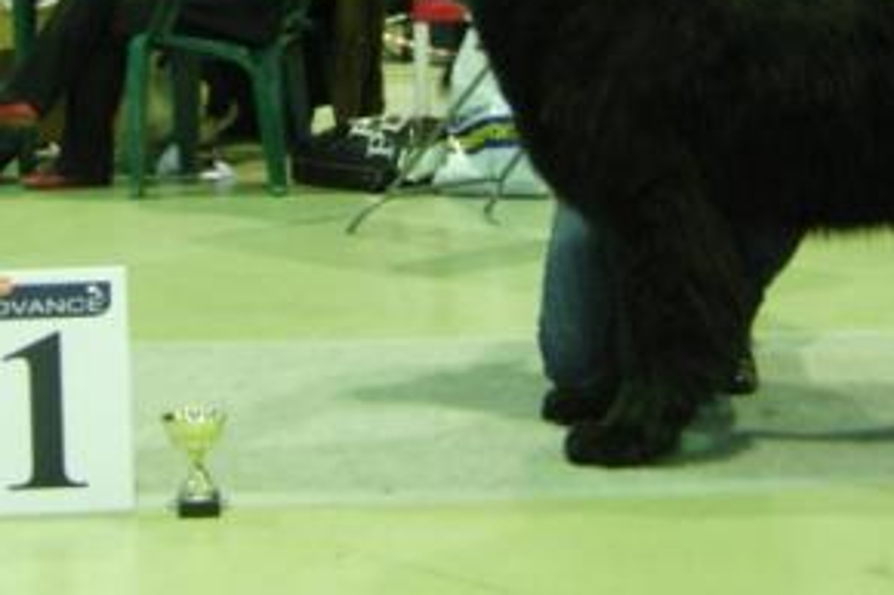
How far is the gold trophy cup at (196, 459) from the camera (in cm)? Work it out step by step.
Edge pixels: (193, 407), (192, 519)
Actual size ≈ 16.3 cm
Size in the image = √((193 - 192)² + (519 - 407)²) = 112 px
Focal length ≈ 1920 px
Depth = focal length · actual size / size in the image = 1920 · 16.3 / 112 = 279.4 cm
